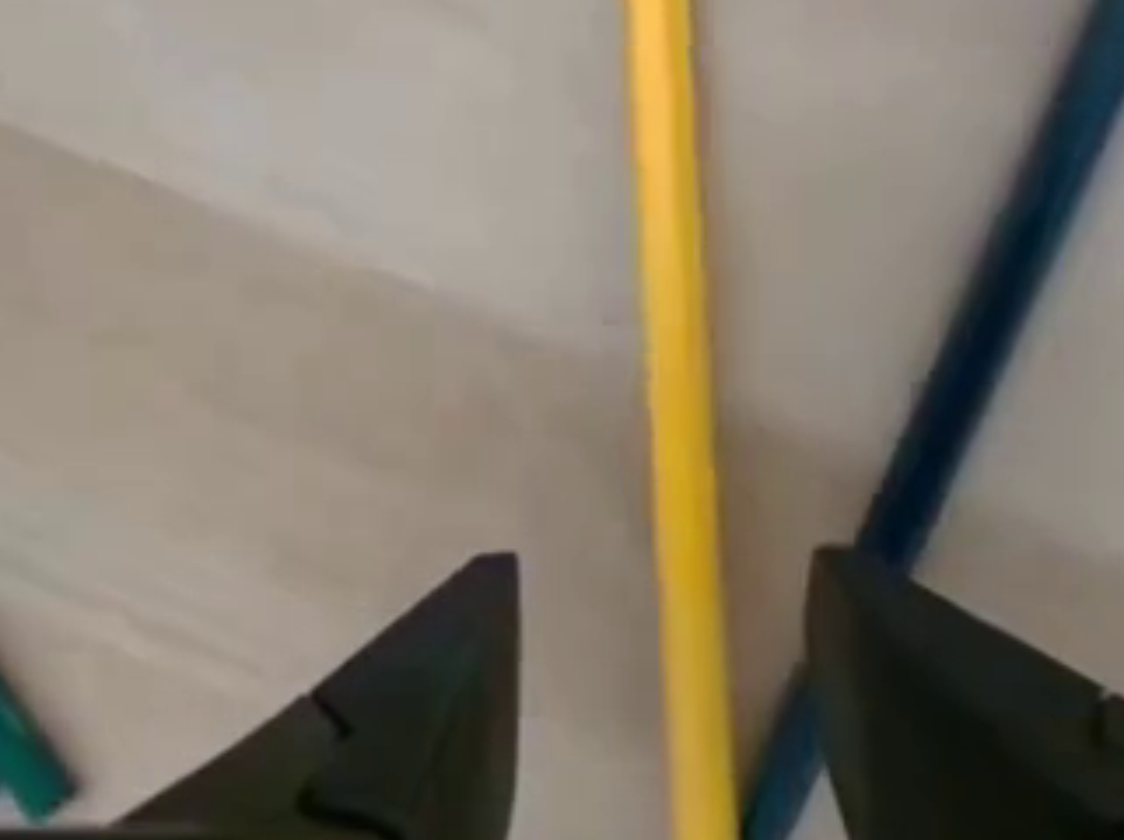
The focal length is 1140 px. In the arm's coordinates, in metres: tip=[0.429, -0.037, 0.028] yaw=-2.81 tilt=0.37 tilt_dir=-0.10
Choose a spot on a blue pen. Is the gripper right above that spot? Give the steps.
Blue pen: at (1020, 257)
Going straight down, the gripper lands at: (709, 520)
Error right in the image ~ 0.032 m
Error up in the image ~ 0.030 m
Image right, in the arm's axes = (cos(yaw), sin(yaw)) = (cos(-2.81), sin(-2.81)) = (-0.946, -0.326)
Image up, in the arm's axes = (-sin(yaw), cos(yaw)) = (0.326, -0.946)
Move = error right * image right + error up * image up = 0.032 * (-0.946, -0.326) + 0.030 * (0.326, -0.946) = (-0.020, -0.039) m
Target = tip + move = (0.429, -0.037) + (-0.020, -0.039) = (0.409, -0.076) m
Length of the move = sqrt((-0.020)**2 + (-0.039)**2) = 0.044 m
Lined up (within 0.02 m)? 0.044 >= 0.02, so no
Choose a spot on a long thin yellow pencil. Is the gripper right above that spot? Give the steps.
Long thin yellow pencil: at (677, 365)
Going straight down, the gripper lands at: (709, 520)
Error right in the image ~ -0.004 m
Error up in the image ~ 0.018 m
Image right, in the arm's axes = (cos(yaw), sin(yaw)) = (cos(-2.81), sin(-2.81)) = (-0.946, -0.326)
Image up, in the arm's axes = (-sin(yaw), cos(yaw)) = (0.326, -0.946)
Move = error right * image right + error up * image up = -0.004 * (-0.946, -0.326) + 0.018 * (0.326, -0.946) = (0.010, -0.016) m
Target = tip + move = (0.429, -0.037) + (0.010, -0.016) = (0.439, -0.053) m
Length of the move = sqrt(0.010**2 + (-0.016)**2) = 0.019 m
Lined up (within 0.02 m)? 0.019 < 0.02, so yes
